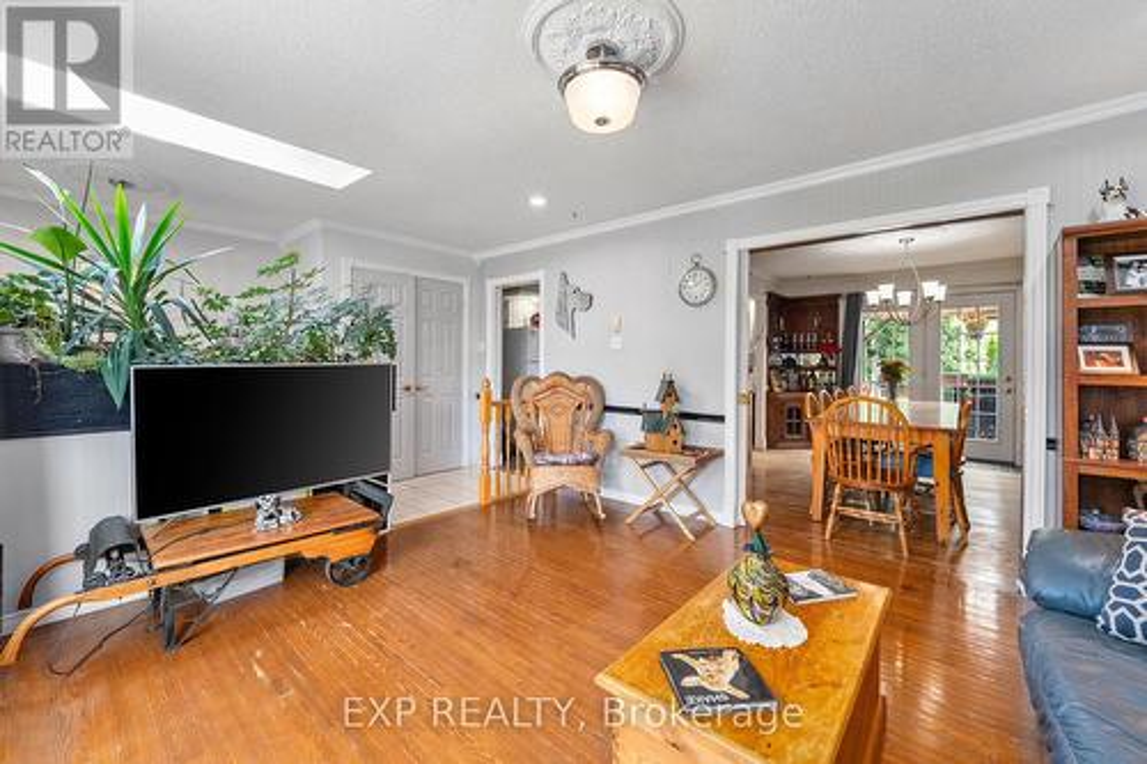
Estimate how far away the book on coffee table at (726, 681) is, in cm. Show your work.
Opposite edges: (660, 653), (777, 705)
Physical size ≈ 28.6 cm
Size in the image = √((777 − 660)² + (705 − 653)²) = 128 px
Focal length ≈ 490 px
Distance from the camera = focal length × physical size / size in the image = 490 × 28.6 / 128 = 109.5 cm
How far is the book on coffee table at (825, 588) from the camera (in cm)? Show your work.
Opposite edges: (788, 595), (856, 587)
Physical size ≈ 21.4 cm
Size in the image = √((856 − 788)² + (595 − 587)²) = 68 px
Distance from the camera = focal length × physical size / size in the image = 490 × 21.4 / 68 = 154.2 cm
